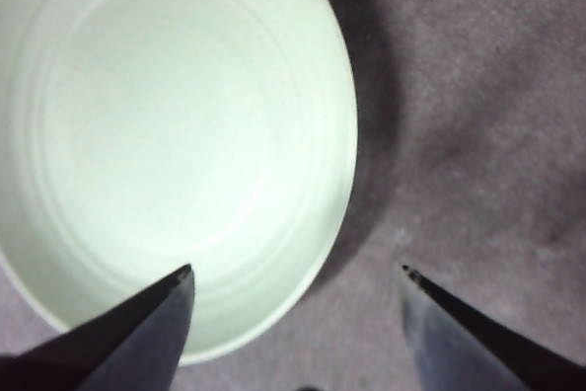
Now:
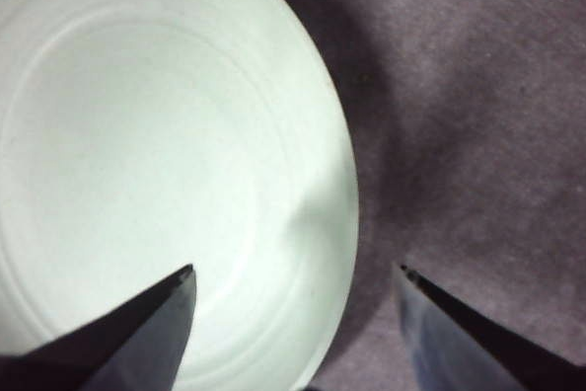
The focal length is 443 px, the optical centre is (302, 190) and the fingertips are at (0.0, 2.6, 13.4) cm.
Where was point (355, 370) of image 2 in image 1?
[347, 287]
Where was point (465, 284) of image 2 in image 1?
[443, 214]
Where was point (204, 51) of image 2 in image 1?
[233, 9]
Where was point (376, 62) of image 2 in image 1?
[378, 23]
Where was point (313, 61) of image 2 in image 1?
[327, 17]
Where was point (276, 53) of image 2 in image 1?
[295, 11]
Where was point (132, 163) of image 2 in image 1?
[164, 106]
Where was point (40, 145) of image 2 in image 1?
[84, 89]
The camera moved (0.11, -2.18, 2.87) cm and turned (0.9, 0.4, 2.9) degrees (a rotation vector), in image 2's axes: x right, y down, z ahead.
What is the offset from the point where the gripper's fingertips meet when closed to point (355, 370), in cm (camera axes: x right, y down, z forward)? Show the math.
Match in image 1: (347, 287)
Lens distortion: small
With the camera's turn undone = (347, 287) rotated by (-0.9, -0.4, -2.9) degrees = (349, 292)
Shift in y = 292 − 370 = -78 px
Pixels from centre = 292 − 190 = 102 px
Depth = (focal length × move down − pixels from centre × move ahead) / shift = (443 × (-2.18) − 102 × 2.87) / (-78) = (-965.74 − 292.74) / (-78) = -1258.48 / (-78) = 16.1 cm
Right of the camera = (x − centre x) × depth / focal length = (355 − 302) × 16.1 / 443 = 1.9 cm
Down from the camera = (y − centre y) × depth / focal length = (370 − 190) × 16.1 / 443 = 6.5 cm
Offset = (right, down, depth) − fingertips = (1.9, 6.5, 16.1) − (0.0, 2.6, 13.4) = (1.9, 3.9, 2.7) cm
Would the fingertips close on that exact spot? no
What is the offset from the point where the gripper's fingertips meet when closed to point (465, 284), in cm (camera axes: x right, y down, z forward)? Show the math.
Match in image 1: (443, 214)
Lens distortion: small
With the camera's turn undone = (443, 214) rotated by (-0.9, -0.4, -2.9) degrees = (441, 214)
Shift in y = 214 − 284 = -70 px
Pixels from centre = 214 − 190 = 24 px
Depth = (focal length × move down − pixels from centre × move ahead) / shift = (443 × (-2.18) − 24 × 2.87) / (-70) = (-965.74 − 68.88) / (-70) = -1034.62 / (-70) = 14.8 cm
Right of the camera = (x − centre x) × depth / focal length = (465 − 302) × 14.8 / 443 = 5.4 cm
Down from the camera = (y − centre y) × depth / focal length = (284 − 190) × 14.8 / 443 = 3.1 cm
Offset = (right, down, depth) − fingertips = (5.4, 3.1, 14.8) − (0.0, 2.6, 13.4) = (5.4, 0.5, 1.4) cm
Would the fingertips close on that exact spot? no
